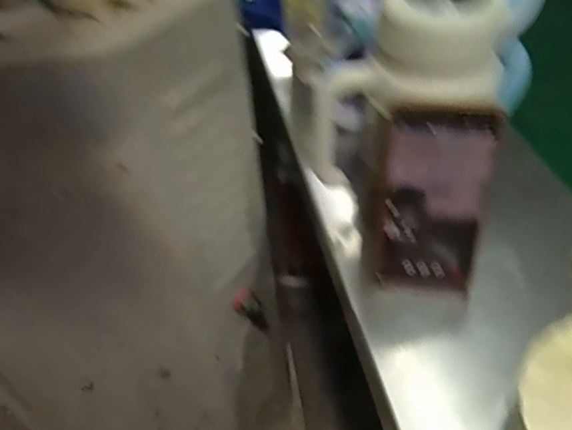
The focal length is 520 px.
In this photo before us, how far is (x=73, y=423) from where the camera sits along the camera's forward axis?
824 mm

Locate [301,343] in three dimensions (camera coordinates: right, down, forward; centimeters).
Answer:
(3.4, 28.7, 116.4)

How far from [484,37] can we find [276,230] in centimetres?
88.2

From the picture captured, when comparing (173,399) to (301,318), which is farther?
(301,318)

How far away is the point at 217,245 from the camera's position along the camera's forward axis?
620 millimetres

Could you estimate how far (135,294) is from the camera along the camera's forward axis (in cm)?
60.2

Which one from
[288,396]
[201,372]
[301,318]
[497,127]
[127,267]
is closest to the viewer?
[497,127]

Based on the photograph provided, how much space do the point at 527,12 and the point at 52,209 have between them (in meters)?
0.483

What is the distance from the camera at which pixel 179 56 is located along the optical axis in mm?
448

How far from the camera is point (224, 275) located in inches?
25.87

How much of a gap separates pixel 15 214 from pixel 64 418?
46.0cm

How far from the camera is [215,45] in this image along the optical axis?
473mm

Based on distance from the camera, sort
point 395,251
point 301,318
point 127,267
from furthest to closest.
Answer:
point 301,318 > point 127,267 > point 395,251

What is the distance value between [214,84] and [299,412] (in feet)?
2.588

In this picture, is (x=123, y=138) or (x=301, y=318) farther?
(x=301, y=318)

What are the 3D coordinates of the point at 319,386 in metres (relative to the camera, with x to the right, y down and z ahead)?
(0.073, 0.369, 1.123)

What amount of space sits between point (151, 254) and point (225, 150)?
140 mm

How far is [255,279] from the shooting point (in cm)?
75.1

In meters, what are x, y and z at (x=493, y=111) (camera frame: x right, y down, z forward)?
(0.139, -0.069, 0.349)

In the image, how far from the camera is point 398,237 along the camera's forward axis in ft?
1.365

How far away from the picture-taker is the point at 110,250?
0.545 m

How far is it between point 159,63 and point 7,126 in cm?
13.3
